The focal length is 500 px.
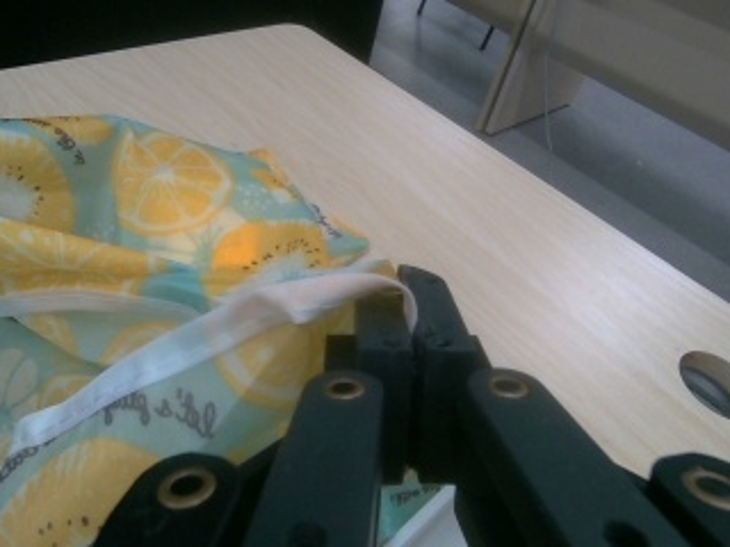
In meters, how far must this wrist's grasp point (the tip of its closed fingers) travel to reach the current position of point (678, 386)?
0.28

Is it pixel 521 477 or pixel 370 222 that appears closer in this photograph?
pixel 521 477

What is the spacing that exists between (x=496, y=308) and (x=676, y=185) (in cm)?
182.3

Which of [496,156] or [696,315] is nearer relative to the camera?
[696,315]

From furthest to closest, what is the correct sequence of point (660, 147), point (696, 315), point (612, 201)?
point (660, 147), point (612, 201), point (696, 315)

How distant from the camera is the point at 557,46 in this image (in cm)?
149.7

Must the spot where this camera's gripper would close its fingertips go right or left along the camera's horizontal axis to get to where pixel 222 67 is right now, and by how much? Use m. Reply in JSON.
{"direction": "left", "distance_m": 0.145}

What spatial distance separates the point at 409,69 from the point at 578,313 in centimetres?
184.3

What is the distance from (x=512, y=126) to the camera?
1836 millimetres

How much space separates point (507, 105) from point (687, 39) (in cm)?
54.7

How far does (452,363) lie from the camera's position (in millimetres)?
80

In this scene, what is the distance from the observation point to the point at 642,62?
4.413ft

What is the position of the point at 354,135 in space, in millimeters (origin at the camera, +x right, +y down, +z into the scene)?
(-10, -122, 438)

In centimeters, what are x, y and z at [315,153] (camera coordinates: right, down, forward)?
(-4.1, -9.9, 40.9)

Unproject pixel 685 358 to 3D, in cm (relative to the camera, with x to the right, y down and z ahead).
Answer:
(21.2, 5.7, 33.4)

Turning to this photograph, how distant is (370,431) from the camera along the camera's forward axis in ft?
0.20

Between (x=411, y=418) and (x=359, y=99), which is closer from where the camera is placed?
(x=411, y=418)

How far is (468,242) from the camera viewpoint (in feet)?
1.21

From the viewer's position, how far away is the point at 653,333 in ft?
1.11

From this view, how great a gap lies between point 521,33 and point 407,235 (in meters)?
1.40

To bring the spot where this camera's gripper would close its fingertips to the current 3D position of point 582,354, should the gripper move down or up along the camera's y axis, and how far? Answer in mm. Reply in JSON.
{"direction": "down", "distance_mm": 43}

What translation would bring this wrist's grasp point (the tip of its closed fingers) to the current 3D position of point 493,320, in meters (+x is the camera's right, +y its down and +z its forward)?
(0.078, 0.022, 0.209)

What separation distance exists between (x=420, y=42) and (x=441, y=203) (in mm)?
2030

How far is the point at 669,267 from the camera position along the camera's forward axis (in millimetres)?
392

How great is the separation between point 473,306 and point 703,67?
4.326ft

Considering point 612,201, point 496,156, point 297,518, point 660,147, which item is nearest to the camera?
point 297,518

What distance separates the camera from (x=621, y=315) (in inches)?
13.61
